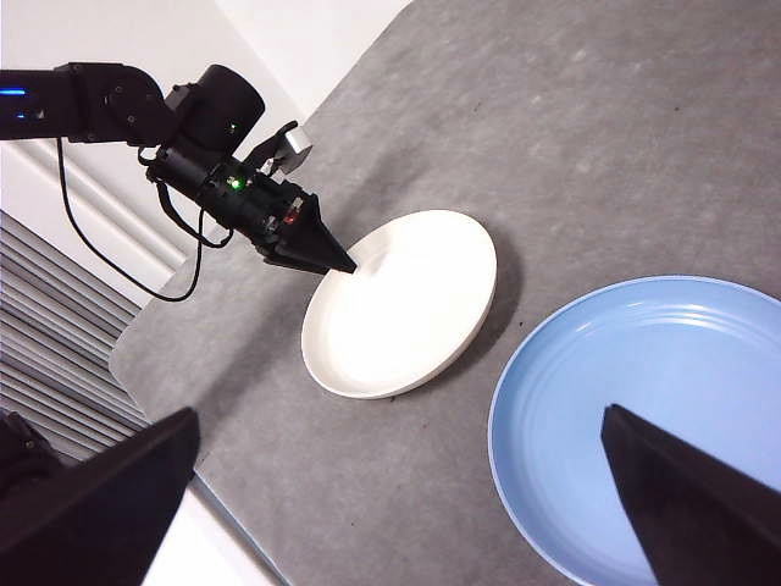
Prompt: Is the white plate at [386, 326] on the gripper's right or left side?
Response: Left

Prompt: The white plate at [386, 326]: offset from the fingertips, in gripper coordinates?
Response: Left: 1.3 cm, then down: 13.6 cm, then forward: 34.4 cm

